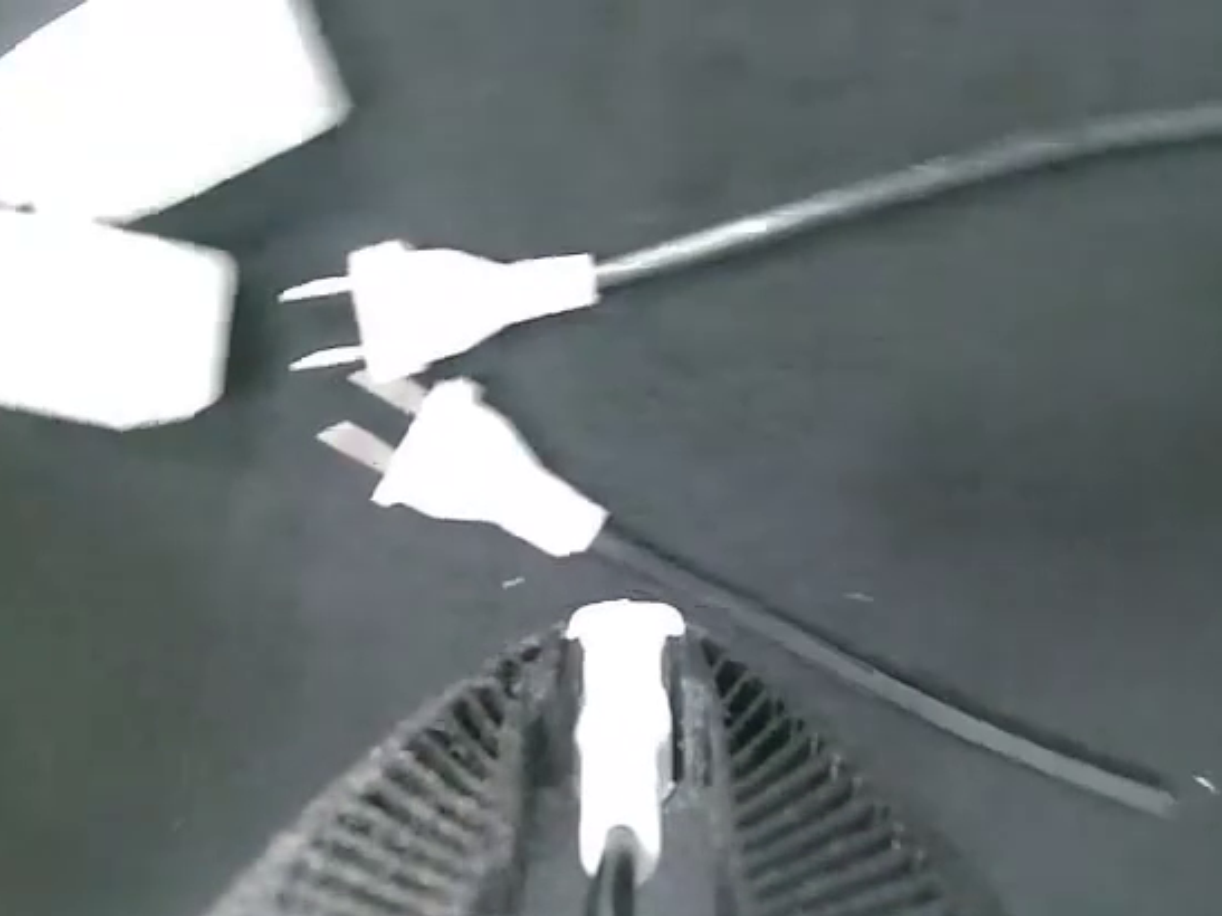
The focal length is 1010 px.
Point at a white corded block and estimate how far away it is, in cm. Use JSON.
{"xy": [106, 322], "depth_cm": 17.9}
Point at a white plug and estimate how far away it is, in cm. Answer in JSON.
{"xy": [430, 302], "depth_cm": 18.6}
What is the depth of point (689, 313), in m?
0.192
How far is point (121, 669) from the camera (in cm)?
21.3
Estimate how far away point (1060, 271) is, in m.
0.186
